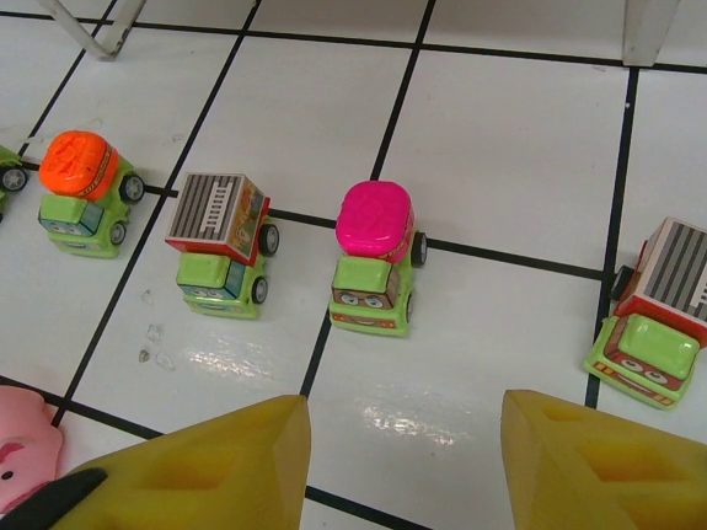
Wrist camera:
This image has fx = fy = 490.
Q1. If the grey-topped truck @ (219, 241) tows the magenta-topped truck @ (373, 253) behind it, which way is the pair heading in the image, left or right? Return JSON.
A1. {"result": "left"}

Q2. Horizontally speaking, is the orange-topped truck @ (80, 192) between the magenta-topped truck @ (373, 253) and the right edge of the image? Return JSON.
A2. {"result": "no"}

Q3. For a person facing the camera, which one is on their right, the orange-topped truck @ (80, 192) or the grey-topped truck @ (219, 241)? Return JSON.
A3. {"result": "the orange-topped truck"}

